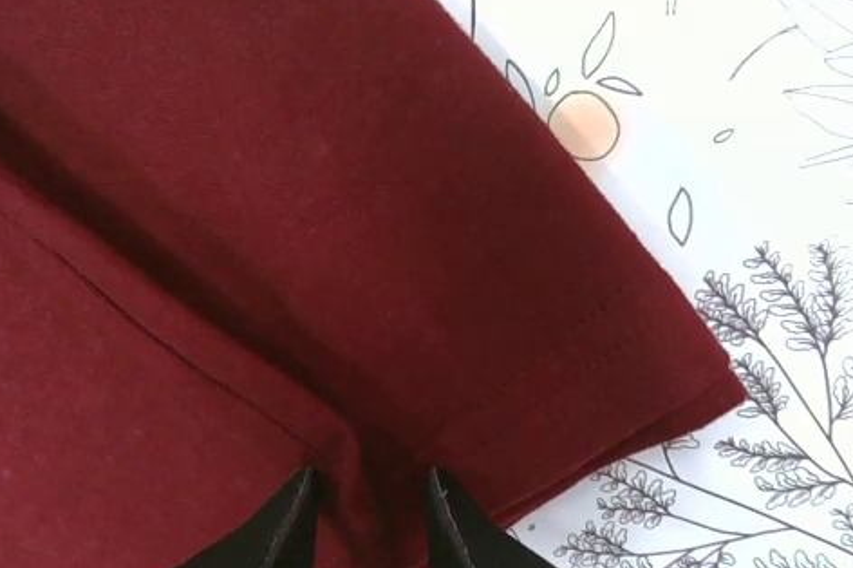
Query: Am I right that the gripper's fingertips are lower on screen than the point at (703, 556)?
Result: no
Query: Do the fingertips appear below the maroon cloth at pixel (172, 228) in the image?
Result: yes
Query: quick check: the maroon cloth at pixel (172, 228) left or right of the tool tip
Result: left
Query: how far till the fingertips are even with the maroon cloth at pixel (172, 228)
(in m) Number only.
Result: 0.037
